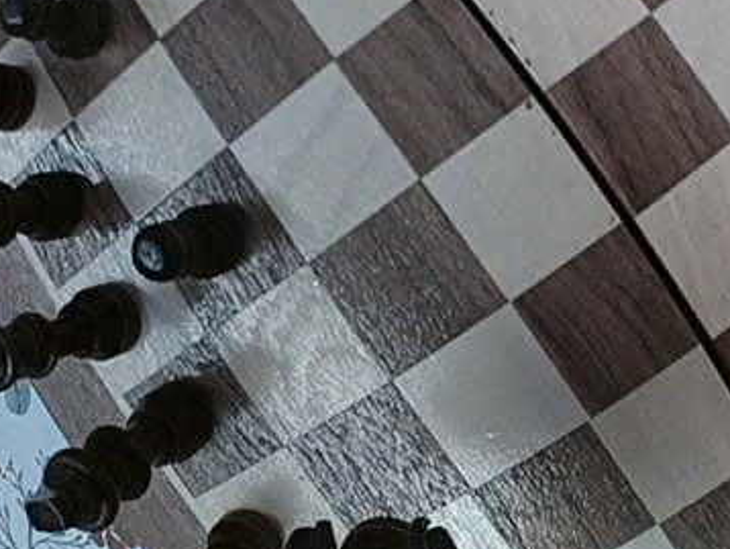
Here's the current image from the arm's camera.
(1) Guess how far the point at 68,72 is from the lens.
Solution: 6.0 inches
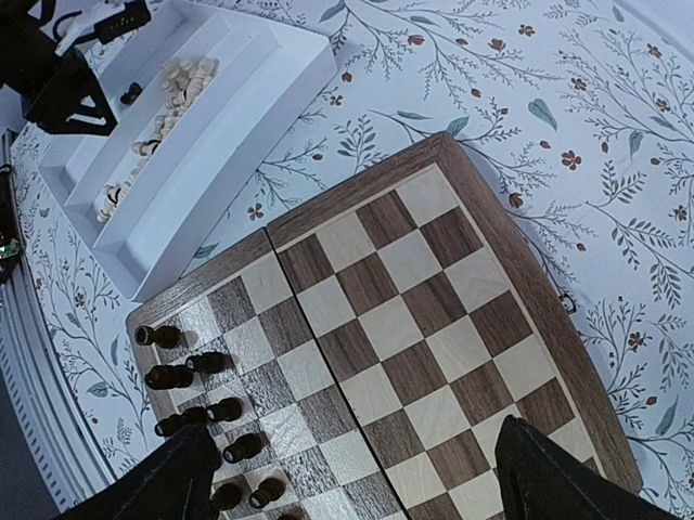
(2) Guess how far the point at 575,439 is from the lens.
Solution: 7.0 inches
